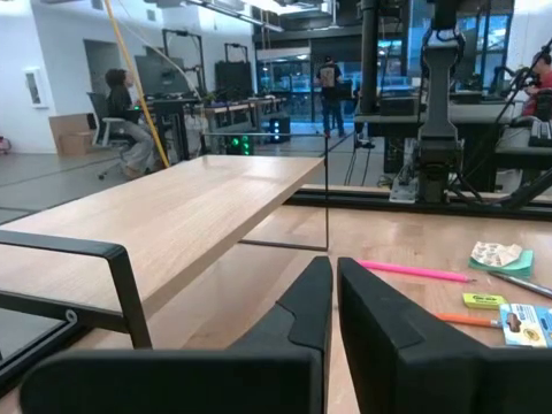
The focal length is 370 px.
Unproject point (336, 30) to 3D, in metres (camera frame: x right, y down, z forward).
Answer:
(0.707, -2.050, 4.295)

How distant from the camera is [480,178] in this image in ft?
3.403

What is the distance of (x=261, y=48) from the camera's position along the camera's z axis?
446.7 cm

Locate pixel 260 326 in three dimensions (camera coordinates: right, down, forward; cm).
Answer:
(-0.3, 2.1, 6.7)

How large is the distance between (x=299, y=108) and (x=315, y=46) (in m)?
0.729

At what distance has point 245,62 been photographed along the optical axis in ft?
14.695

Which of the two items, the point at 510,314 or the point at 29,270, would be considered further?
the point at 510,314

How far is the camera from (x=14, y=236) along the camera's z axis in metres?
0.207

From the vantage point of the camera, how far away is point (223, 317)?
423 millimetres

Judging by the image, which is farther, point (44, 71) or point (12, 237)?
point (44, 71)

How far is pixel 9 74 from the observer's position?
16.876 ft

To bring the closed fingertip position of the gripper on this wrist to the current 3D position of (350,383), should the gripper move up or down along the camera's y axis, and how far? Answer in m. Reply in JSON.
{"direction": "down", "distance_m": 0.132}

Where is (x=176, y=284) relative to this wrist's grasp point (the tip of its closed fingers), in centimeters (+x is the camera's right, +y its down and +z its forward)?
(-7.4, 2.4, 10.7)

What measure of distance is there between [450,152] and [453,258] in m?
0.236

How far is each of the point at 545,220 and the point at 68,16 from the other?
20.292 ft

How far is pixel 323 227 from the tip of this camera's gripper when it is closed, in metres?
0.567

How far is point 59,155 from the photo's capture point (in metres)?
5.588

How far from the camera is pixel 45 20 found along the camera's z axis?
5102 mm

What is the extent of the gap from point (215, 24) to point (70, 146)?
2723mm

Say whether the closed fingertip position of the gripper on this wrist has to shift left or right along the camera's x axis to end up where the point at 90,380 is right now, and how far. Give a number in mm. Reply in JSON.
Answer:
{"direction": "left", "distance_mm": 36}

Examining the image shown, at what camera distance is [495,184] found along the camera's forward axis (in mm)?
1050

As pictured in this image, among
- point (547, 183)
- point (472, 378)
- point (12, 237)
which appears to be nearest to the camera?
point (472, 378)

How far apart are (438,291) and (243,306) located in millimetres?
239

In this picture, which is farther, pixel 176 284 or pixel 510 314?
pixel 510 314

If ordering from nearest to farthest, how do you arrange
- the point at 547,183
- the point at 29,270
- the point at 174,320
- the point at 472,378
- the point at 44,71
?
1. the point at 472,378
2. the point at 29,270
3. the point at 174,320
4. the point at 547,183
5. the point at 44,71

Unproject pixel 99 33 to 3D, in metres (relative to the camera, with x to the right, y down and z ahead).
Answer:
(-2.449, -2.410, 5.348)

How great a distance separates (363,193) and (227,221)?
55.2cm
